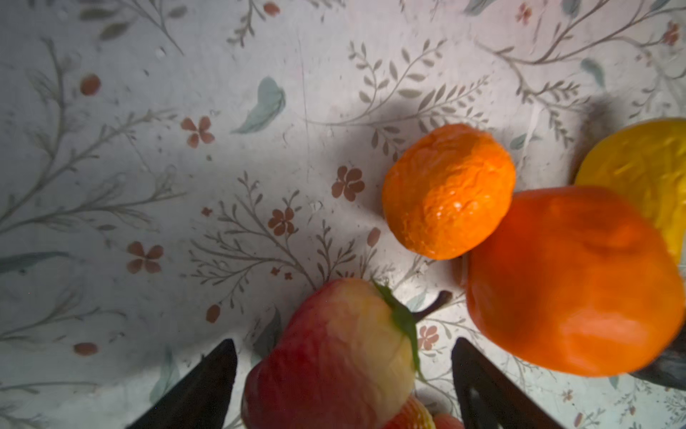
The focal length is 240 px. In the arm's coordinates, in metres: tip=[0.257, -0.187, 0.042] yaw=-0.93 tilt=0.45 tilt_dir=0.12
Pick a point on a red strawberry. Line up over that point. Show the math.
Red strawberry: pixel (333, 352)
Going straight down, the gripper lands at: (341, 353)
Gap right in the image ≈ -0.006 m
Gap up in the image ≈ 0.010 m
Image right, in the arm's axes = (cos(yaw), sin(yaw)) = (cos(-0.93), sin(-0.93)) = (0.598, -0.802)
Image up, in the arm's axes = (-sin(yaw), cos(yaw)) = (0.802, 0.598)
Move = gap right * image right + gap up * image up = -0.006 * (0.598, -0.802) + 0.010 * (0.802, 0.598) = (0.004, 0.011) m
Target = tip + move = (0.257, -0.187) + (0.004, 0.011) = (0.261, -0.176) m
Distance to move = sqrt(0.004^2 + 0.011^2) = 0.012 m
Lined up before the move (within 0.02 m)? 0.012 < 0.02, so yes
